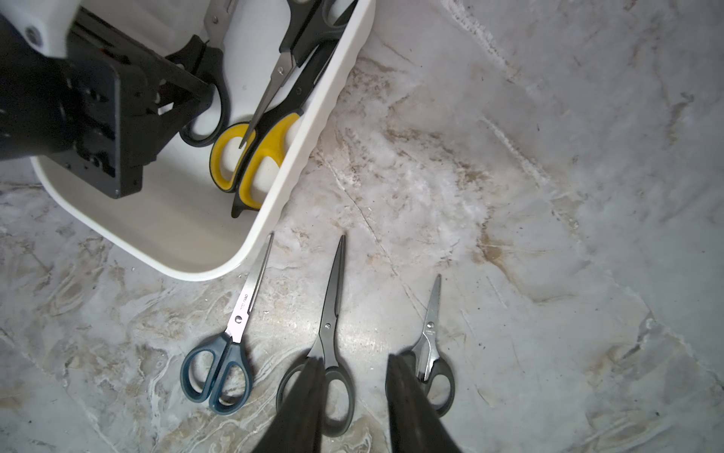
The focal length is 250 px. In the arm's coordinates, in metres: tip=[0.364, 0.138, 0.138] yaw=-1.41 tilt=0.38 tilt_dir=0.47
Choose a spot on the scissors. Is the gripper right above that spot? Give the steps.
Scissors: at (224, 346)
Where the gripper would land: (376, 273)
Error right in the image ≈ -0.139 m
Error up in the image ≈ -0.068 m
Image right, in the arm's axes = (cos(yaw), sin(yaw)) = (cos(-1.41), sin(-1.41)) = (0.160, -0.987)
Image up, in the arm's axes = (-sin(yaw), cos(yaw)) = (0.987, 0.160)
Move = error right × image right + error up × image up = -0.139 × (0.160, -0.987) + (-0.068) × (0.987, 0.160) = (-0.089, 0.126) m
Target = tip + move = (0.364, 0.138) + (-0.089, 0.126) = (0.275, 0.264) m
Distance to move = √((-0.089)² + 0.126²) = 0.154 m
Lined up (within 0.02 m)? 0.154 ≥ 0.02, so no
